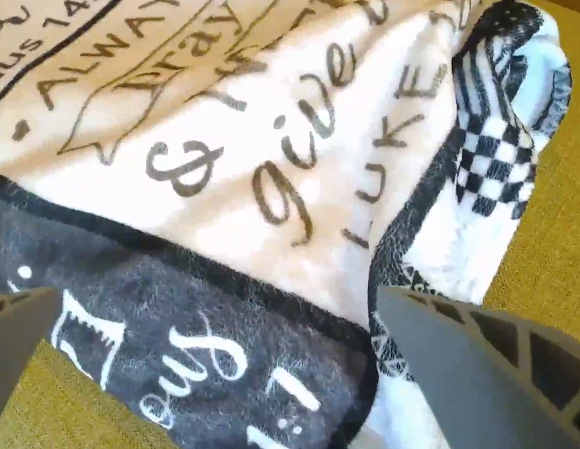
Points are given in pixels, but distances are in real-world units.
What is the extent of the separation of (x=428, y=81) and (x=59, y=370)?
27.8cm

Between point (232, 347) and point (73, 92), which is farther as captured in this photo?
point (73, 92)

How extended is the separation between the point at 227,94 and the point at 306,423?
0.170 meters

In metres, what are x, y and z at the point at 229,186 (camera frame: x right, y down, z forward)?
(-0.031, -0.019, 0.254)

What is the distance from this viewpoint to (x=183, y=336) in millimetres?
243

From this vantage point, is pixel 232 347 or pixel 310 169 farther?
pixel 310 169

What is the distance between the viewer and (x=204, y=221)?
0.820 ft

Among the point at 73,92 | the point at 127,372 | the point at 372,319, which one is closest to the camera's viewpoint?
the point at 372,319

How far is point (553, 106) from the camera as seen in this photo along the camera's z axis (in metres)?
0.314

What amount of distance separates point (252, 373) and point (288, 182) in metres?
0.100

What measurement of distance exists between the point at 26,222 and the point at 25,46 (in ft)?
0.525

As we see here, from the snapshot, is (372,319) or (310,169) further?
(310,169)

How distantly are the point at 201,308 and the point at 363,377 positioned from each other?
85mm

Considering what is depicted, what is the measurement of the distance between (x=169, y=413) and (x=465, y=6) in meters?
0.279

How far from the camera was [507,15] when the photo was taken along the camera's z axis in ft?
0.900

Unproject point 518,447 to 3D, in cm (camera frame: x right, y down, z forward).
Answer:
(3.5, 3.4, 7.3)

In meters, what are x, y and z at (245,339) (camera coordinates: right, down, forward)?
(-0.021, 0.057, 0.239)

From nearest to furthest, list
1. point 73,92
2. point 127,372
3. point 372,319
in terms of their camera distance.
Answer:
point 372,319 → point 127,372 → point 73,92

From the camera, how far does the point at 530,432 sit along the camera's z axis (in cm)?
7.0

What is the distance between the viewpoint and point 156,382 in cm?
25.0

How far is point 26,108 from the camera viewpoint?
10.83 inches

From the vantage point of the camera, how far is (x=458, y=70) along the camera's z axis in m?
0.262

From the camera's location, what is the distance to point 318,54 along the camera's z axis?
264 millimetres
